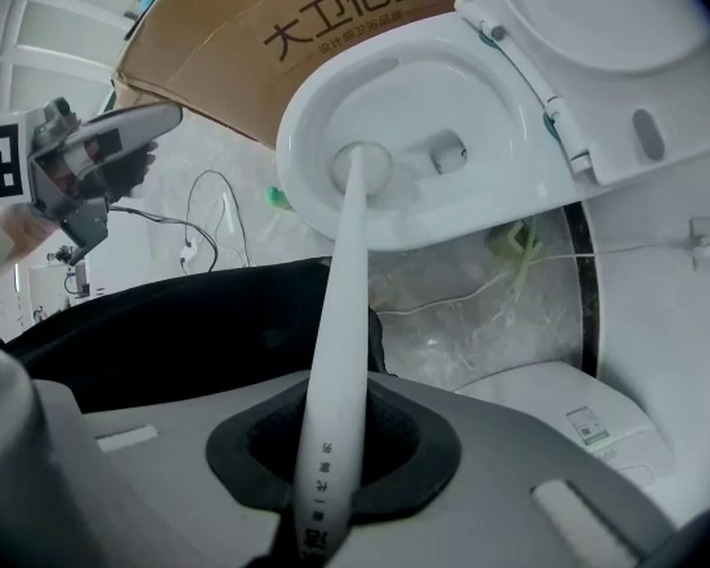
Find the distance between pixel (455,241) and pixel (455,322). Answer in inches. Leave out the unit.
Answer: 10.0
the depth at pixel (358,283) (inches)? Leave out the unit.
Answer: 4.3
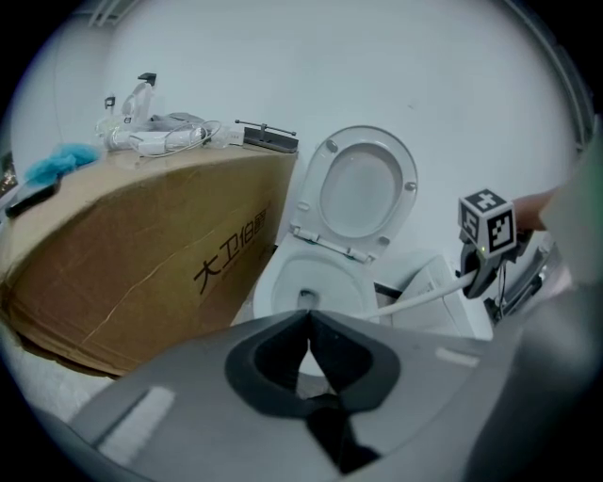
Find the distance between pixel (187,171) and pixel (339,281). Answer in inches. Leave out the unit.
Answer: 21.6
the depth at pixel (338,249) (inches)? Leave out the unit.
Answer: 20.5
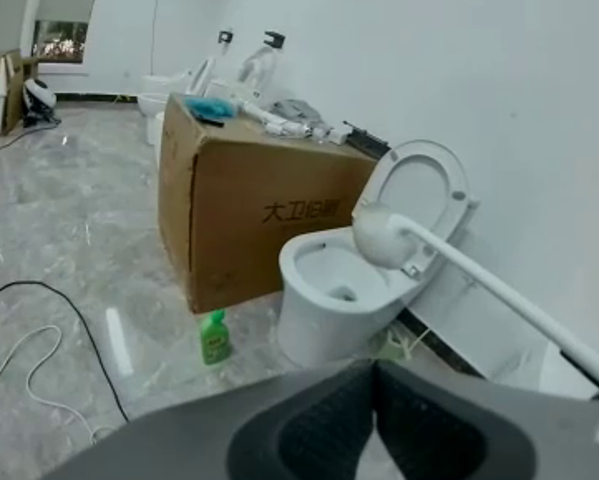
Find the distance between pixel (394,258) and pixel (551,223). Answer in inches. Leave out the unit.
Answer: 29.5
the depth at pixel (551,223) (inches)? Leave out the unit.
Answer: 22.7
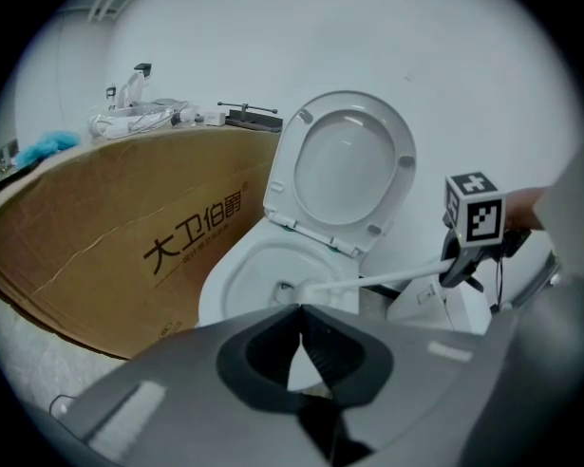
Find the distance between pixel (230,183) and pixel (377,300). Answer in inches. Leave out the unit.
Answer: 40.4
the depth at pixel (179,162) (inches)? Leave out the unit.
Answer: 8.3
